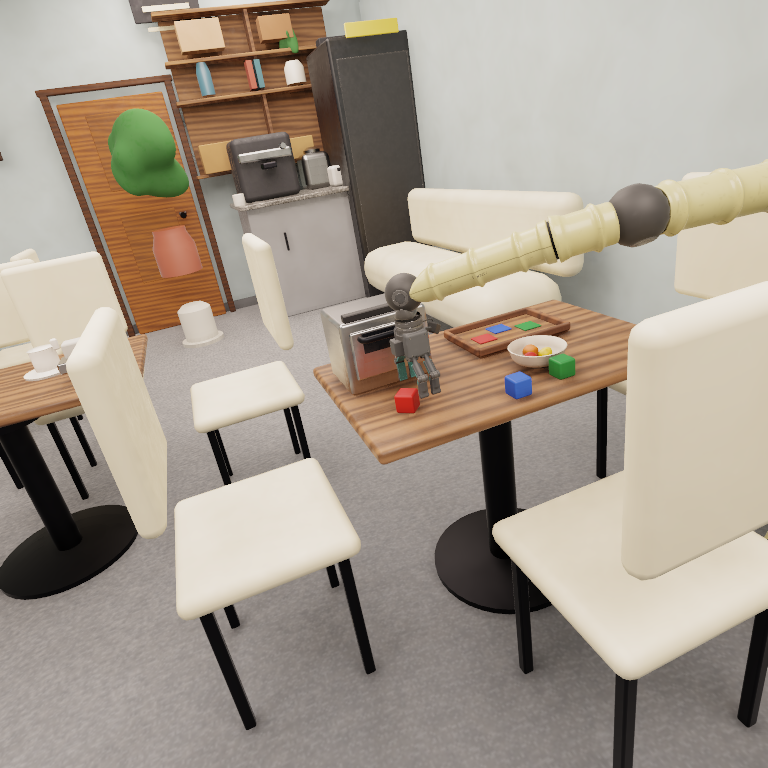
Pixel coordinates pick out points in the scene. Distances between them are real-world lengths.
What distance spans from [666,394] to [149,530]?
0.970m

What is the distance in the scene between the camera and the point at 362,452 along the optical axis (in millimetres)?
2566

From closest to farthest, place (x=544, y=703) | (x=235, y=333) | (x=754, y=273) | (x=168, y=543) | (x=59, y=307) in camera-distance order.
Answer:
(x=544, y=703) < (x=754, y=273) < (x=168, y=543) < (x=59, y=307) < (x=235, y=333)

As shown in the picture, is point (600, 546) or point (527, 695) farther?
point (527, 695)

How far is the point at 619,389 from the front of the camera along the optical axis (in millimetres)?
1792

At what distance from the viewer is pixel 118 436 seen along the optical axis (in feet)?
3.264

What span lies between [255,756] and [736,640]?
4.203 ft

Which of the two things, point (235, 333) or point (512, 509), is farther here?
point (235, 333)

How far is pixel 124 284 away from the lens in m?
5.050

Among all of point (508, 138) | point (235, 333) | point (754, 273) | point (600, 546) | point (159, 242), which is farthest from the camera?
point (235, 333)

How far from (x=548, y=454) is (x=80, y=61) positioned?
4.966 m

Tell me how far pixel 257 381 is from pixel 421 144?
3328mm

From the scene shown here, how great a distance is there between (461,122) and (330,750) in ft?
13.137

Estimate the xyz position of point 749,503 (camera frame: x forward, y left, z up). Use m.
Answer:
(0.815, -0.562, -0.184)

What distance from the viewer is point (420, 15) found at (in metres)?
4.108

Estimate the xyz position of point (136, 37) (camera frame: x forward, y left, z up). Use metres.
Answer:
(4.558, 2.128, 2.979)

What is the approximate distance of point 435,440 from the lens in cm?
115.8

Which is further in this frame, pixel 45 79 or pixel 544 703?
pixel 45 79

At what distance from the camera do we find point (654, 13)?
2317 mm

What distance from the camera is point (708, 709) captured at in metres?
1.257

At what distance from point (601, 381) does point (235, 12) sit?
16.220 ft

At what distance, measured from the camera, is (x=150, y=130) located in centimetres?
384.1

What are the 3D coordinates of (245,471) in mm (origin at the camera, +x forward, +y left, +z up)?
(2578, 674, -426)
